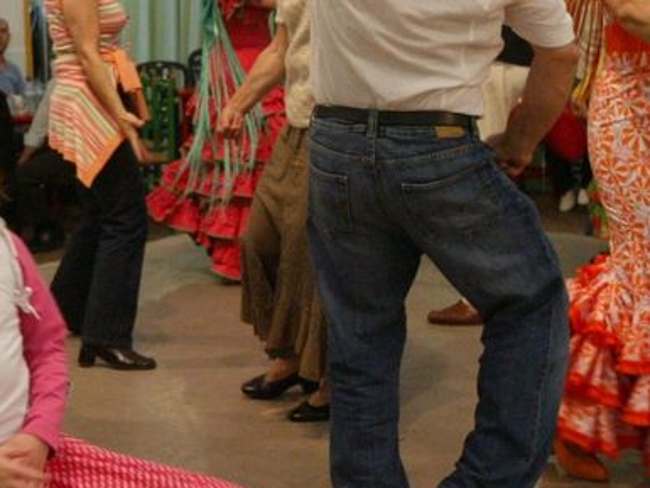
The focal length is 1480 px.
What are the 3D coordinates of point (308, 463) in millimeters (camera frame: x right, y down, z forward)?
(-48, 554, 3830)

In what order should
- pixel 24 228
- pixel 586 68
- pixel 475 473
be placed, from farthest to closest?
pixel 24 228 > pixel 586 68 > pixel 475 473

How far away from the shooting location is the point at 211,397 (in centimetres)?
442

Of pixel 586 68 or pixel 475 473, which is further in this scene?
pixel 586 68

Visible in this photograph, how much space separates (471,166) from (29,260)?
952mm

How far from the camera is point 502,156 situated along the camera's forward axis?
10.1 ft

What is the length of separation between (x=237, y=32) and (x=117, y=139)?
82 cm

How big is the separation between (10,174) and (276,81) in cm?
373

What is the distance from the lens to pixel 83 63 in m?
4.52

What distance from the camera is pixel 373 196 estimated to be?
2.90m

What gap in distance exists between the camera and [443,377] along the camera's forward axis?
15.3ft

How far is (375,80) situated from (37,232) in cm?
519

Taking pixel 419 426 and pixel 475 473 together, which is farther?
pixel 419 426

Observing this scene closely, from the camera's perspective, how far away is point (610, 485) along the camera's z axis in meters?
3.70

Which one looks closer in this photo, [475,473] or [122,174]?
[475,473]

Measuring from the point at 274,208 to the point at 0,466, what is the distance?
7.87 feet

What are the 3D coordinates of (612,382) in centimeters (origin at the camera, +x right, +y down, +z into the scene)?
(66, 32, 363)

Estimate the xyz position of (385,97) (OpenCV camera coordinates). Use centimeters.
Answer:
(11, -28, 282)

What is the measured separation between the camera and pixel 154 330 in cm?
529

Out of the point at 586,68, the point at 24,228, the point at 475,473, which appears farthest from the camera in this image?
the point at 24,228

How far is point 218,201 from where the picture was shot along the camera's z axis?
5870 mm

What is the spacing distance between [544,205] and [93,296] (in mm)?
5134

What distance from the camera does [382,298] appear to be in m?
3.00
